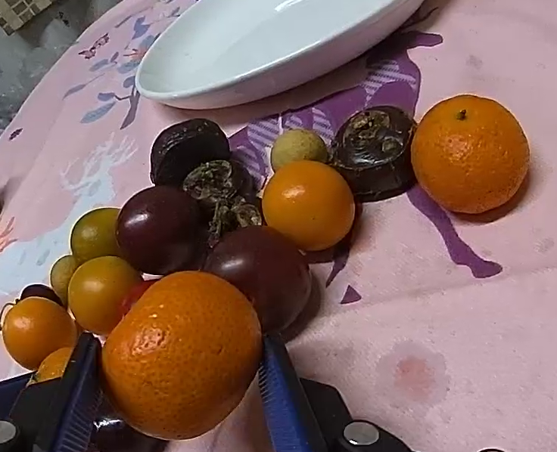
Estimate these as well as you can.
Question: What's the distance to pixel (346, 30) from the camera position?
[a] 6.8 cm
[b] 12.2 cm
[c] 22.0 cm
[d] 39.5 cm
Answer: [c]

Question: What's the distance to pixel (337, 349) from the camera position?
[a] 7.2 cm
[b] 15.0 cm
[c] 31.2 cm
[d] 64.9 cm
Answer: [b]

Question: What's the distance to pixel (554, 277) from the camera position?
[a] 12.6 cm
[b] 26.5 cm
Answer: [a]

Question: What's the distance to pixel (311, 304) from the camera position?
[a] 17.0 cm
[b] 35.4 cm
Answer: [a]

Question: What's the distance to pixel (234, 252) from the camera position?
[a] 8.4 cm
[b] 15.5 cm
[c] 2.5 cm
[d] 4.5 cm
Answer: [b]

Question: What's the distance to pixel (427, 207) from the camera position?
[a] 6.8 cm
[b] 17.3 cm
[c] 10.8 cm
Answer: [b]

